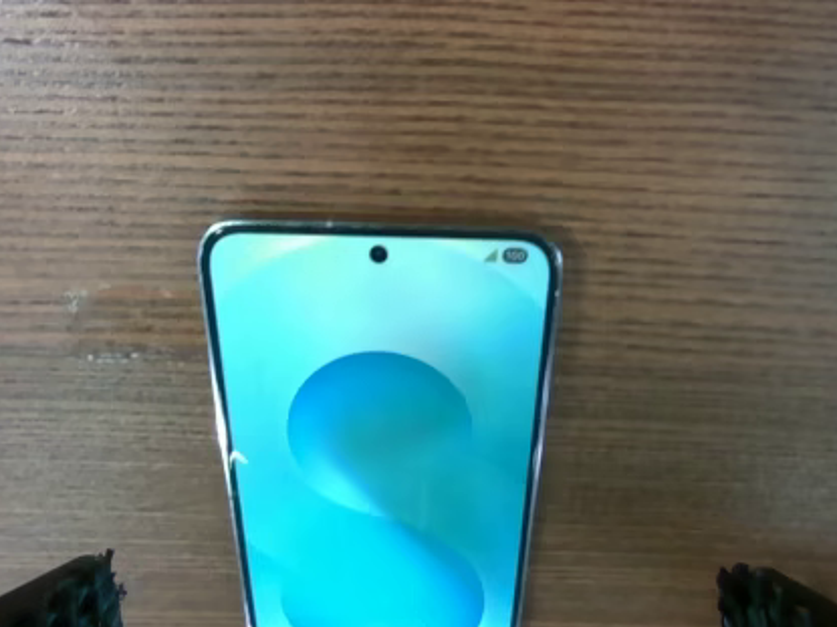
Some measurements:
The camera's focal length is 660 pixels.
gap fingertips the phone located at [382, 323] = 0.06 m
